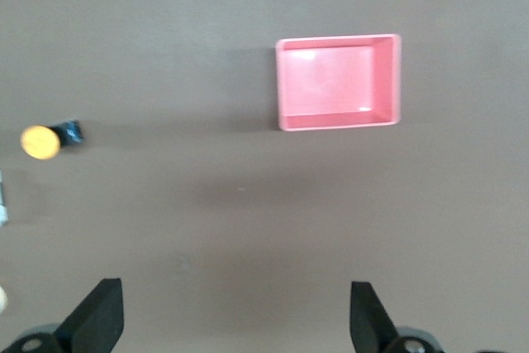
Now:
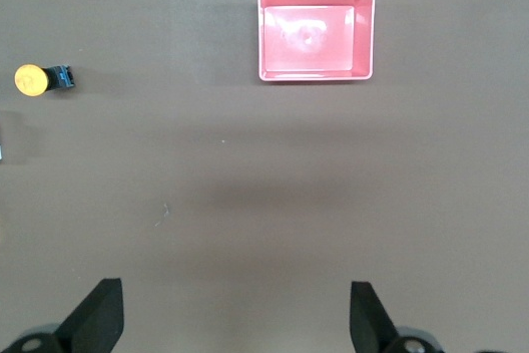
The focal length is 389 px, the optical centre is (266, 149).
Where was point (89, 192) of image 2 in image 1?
[102, 249]
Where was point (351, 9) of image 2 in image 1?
[369, 49]
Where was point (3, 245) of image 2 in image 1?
[11, 308]
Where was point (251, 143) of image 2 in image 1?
[271, 190]
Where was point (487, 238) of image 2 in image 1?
[512, 272]
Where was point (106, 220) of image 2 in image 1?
[121, 276]
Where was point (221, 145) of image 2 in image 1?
[240, 194]
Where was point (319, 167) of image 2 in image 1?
[341, 211]
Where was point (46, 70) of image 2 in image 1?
[54, 129]
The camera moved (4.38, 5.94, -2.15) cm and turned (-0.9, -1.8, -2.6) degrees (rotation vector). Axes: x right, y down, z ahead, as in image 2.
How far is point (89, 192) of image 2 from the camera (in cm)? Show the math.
Same point in image 1: (102, 249)
Lens distortion: small
Corrected for the turn = (102, 249) rotated by (0.9, 1.8, 2.6) degrees = (113, 234)
Shift in y = 234 − 192 = 42 px
Pixels from centre = 234 − 149 = 85 px
Depth = (focal length × move down − pixels from centre × move ahead) / shift = (389 × 5.94 − 85 × (-2.15)) / 42 = (2310.66 − (-182.75)) / 42 = 2493.41 / 42 = 59.4 cm
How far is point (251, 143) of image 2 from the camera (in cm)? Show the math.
Same point in image 1: (271, 190)
Lens distortion: small
Corrected for the turn = (271, 190) rotated by (0.9, 1.8, 2.6) degrees = (281, 184)
Shift in y = 184 − 143 = 41 px
Pixels from centre = 184 − 149 = 35 px
Depth = (focal length × move down − pixels from centre × move ahead) / shift = (389 × 5.94 − 35 × (-2.15)) / 41 = (2310.66 − (-75.25)) / 41 = 2385.91 / 41 = 58.2 cm
